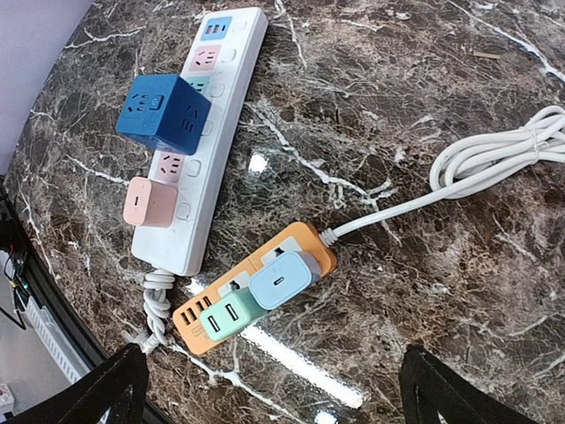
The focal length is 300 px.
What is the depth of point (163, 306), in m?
0.289
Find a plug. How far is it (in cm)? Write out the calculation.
Location: (293, 269)
Opposite edges: (272, 261), (296, 295)
Span in pixels = √((296 − 272)² + (295 − 261)²) = 42 px
Physical span ≈ 2.8 cm
Distance from the camera = focal length × physical span ÷ span in pixels = 300 × 2.8 ÷ 42 = 20.0 cm
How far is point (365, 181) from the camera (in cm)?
25.7
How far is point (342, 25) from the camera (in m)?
0.281
